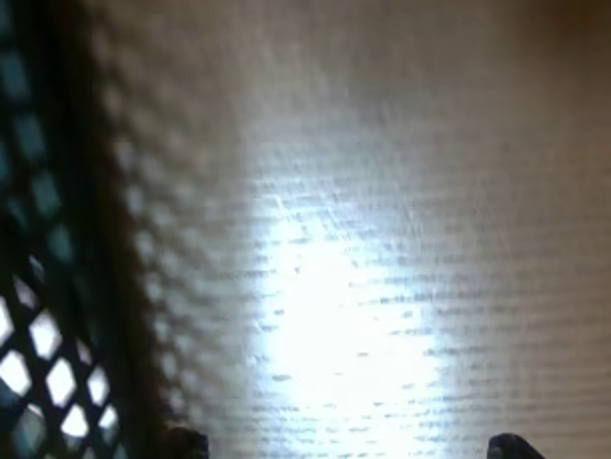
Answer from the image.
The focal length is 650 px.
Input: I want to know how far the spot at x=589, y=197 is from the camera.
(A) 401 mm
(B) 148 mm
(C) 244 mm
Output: B
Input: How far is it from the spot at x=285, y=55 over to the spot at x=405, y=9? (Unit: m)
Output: 0.028 m
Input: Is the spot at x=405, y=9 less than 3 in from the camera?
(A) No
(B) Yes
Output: A
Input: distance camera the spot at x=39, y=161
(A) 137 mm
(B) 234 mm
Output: A
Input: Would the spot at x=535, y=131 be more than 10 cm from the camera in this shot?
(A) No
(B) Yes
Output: B
